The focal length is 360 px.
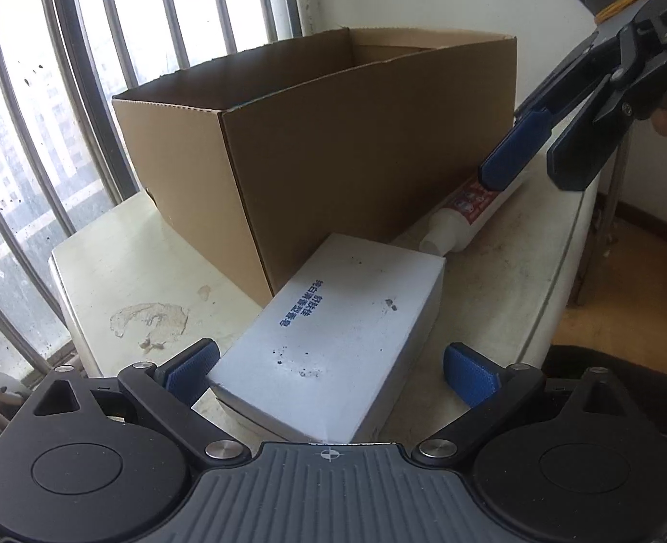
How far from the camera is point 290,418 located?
10.1 cm

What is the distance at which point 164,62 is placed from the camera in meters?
0.603

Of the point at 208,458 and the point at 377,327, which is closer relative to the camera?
the point at 208,458

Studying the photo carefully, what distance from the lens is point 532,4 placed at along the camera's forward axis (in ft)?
1.712

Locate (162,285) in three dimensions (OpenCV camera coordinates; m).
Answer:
(-0.124, 0.010, 0.242)

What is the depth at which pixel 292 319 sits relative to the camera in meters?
0.130

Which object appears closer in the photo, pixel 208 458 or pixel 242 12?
pixel 208 458

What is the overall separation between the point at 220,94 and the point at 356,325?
0.279m

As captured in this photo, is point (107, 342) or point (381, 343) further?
point (107, 342)

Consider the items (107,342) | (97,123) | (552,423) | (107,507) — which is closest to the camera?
(107,507)

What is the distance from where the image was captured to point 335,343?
11.9cm

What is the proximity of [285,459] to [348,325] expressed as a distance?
67mm

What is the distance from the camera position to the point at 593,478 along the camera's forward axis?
0.045m

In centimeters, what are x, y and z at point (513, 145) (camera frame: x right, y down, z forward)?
(9.6, -6.6, 16.6)

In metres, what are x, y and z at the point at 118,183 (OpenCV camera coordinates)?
(-0.433, -0.175, 0.622)

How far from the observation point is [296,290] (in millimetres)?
141

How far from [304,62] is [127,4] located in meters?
0.502

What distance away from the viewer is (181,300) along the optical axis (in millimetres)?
226

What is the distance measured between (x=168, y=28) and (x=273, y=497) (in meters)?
0.811

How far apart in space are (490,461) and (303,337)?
7.7cm

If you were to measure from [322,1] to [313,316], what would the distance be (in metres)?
1.045

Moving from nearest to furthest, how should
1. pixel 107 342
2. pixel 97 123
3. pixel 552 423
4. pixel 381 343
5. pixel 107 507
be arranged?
pixel 107 507
pixel 552 423
pixel 381 343
pixel 107 342
pixel 97 123

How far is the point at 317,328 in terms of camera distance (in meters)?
0.124
